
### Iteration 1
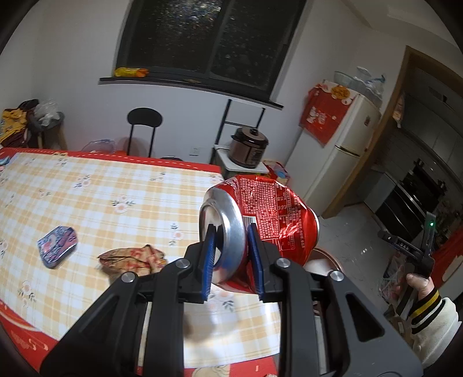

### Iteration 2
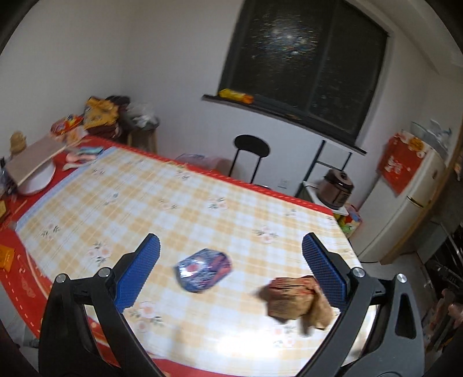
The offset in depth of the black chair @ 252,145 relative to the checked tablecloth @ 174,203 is 614 millimetres.
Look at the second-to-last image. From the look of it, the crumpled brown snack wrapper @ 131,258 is 267 millimetres from the camera.
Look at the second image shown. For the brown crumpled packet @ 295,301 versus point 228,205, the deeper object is point 228,205.
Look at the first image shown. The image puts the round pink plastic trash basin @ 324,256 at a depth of 543 millimetres.
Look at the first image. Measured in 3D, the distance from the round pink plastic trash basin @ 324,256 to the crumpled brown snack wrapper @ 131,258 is 595 millimetres.
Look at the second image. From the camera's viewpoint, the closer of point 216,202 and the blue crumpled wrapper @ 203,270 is the blue crumpled wrapper @ 203,270.
